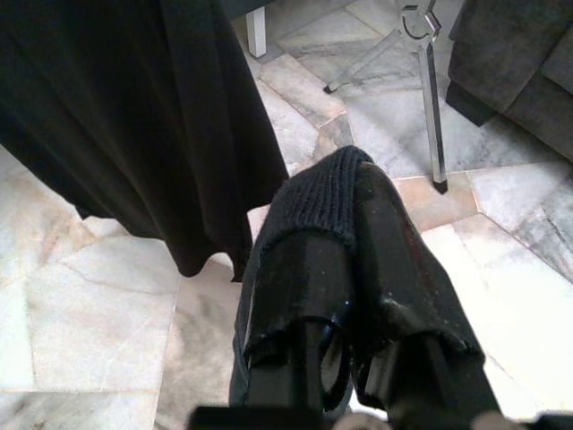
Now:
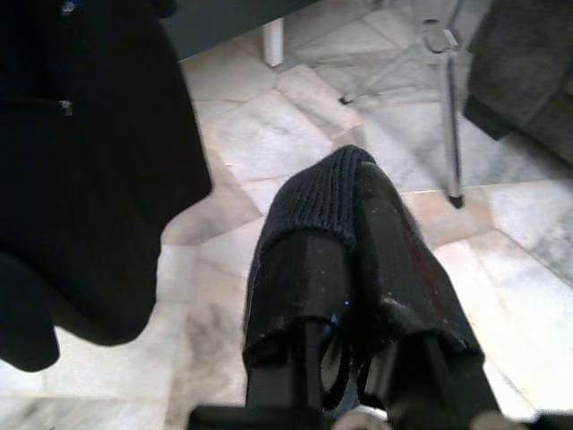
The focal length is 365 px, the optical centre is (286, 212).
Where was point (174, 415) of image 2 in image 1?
[166, 404]
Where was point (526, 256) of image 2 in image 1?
[509, 239]
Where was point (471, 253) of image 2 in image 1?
[456, 237]
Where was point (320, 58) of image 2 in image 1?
[303, 48]
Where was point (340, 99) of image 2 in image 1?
[324, 89]
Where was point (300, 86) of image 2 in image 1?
[284, 76]
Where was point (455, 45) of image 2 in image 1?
[434, 30]
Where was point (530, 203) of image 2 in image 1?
[512, 187]
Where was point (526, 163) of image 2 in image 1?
[508, 148]
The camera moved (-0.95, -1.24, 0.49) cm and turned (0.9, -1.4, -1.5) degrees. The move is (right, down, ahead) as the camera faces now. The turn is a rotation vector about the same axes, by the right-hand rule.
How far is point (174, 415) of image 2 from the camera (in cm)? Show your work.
In image 1: (166, 404)
Lens distortion: small
Without the rotation = (166, 404) rotated by (-0.9, 1.4, 1.5) degrees = (170, 407)
Disparity in y = 407 - 415 = -8 px, too small to triangulate
Estimated depth ≈ 64.8 cm
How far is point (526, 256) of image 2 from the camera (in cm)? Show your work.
In image 1: (509, 239)
Lens distortion: small
Without the rotation = (509, 239) rotated by (-0.9, 1.4, 1.5) degrees = (521, 251)
Disparity in x = 521 - 526 = -5 px, too small to triangulate
Estimated depth ≈ 79.1 cm
